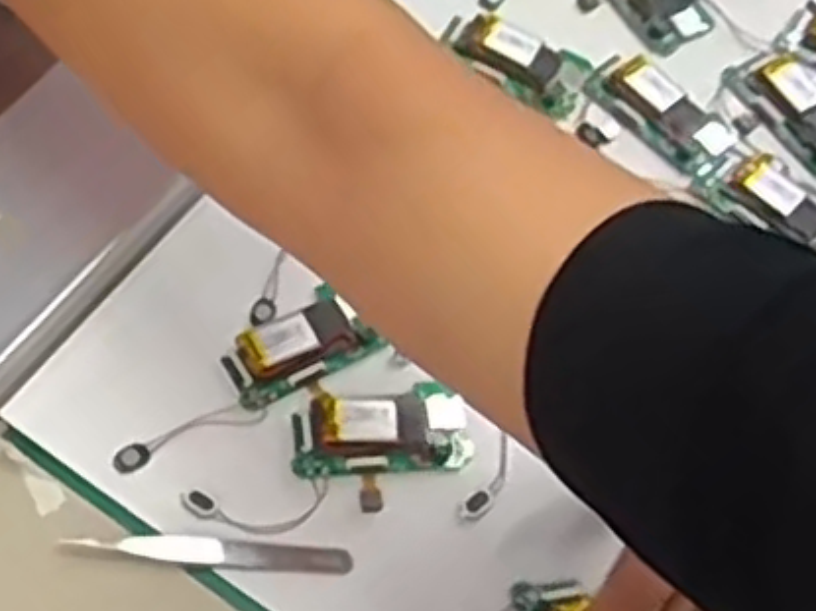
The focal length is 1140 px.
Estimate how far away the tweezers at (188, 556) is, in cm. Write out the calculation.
Edge pixels: (60, 545), (352, 562)
Actual size across the view ~ 11.7 cm
Apparent size = sqrt((352 - 60)**2 + (562 - 545)**2) = 292 px
Depth = focal length * actual size / apparent size = 1140 * 11.7 / 292 = 45.7 cm
